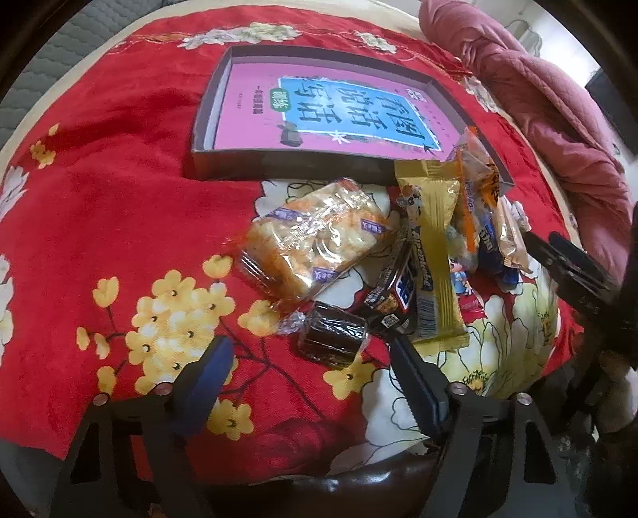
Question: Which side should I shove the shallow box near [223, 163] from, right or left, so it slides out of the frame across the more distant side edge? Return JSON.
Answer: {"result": "left"}

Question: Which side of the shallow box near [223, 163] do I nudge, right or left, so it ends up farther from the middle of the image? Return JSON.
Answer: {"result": "right"}

